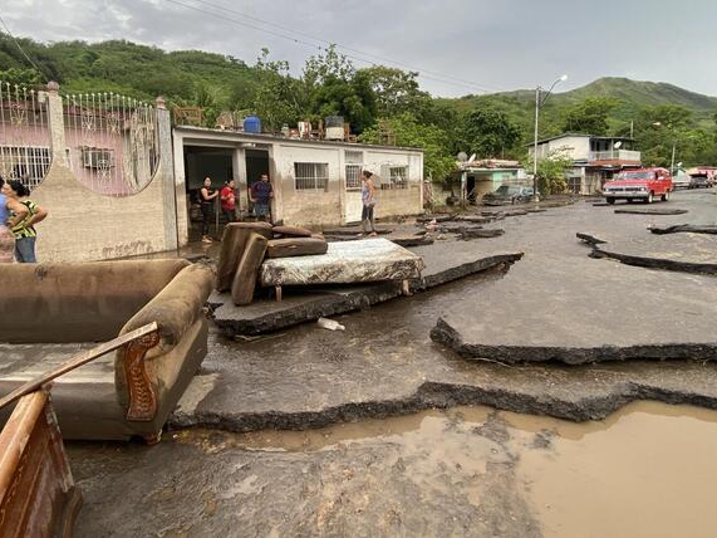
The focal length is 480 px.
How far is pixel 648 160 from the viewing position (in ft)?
188

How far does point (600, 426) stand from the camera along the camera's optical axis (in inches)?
119

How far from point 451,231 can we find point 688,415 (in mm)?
10104

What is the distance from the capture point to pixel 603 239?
9.79 m

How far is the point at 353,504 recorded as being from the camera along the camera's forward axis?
225 centimetres

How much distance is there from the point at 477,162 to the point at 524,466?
1287 inches

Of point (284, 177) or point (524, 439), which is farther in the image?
point (284, 177)

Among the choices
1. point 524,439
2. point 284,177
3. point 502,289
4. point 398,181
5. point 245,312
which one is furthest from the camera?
point 398,181

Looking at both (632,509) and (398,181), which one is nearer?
(632,509)

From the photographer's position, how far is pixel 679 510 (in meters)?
2.26

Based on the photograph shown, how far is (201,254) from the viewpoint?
10.2 meters

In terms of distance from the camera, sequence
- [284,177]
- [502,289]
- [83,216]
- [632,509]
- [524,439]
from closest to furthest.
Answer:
[632,509]
[524,439]
[502,289]
[83,216]
[284,177]

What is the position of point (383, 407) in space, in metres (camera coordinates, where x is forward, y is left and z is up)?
(3.12, -0.16, -0.91)

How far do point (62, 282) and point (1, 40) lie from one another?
41.7 metres

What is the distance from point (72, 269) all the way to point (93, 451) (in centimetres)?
165

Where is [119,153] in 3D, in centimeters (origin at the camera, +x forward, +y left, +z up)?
(1032, 529, 255)

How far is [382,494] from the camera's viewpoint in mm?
2329

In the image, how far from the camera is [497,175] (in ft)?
112

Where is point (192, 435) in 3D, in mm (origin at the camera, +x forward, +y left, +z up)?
(2870, 1017, -1018)

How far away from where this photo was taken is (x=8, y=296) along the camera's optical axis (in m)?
3.63

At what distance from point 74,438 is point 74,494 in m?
0.64

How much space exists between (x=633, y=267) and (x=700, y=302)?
2.27m

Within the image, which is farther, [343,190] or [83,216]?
[343,190]
